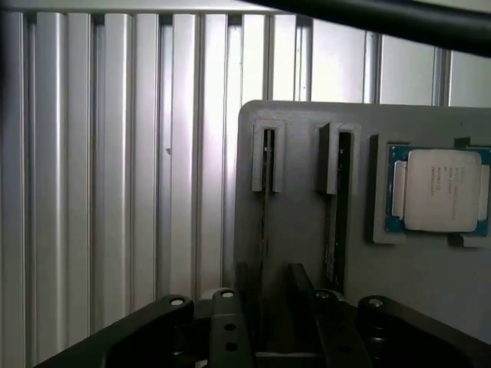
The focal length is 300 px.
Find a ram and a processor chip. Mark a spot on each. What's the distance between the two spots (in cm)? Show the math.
Ram: at (265, 199), depth ≈ 14.6 cm
Processor chip: at (437, 189), depth ≈ 15.3 cm
Offset in the image plane ≈ 8.9 cm
Depth offset = 15.3 - 14.6 = 0.7 cm
Total distance = sqrt(offset in the image plane^2 + depth offset^2) = sqrt(8.9^2 + 0.7^2) = 8.9 cm
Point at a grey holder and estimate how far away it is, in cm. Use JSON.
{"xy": [295, 230], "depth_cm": 17.0}
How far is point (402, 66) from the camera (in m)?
0.173
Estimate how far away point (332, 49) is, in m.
0.174
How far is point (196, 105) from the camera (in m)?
0.179
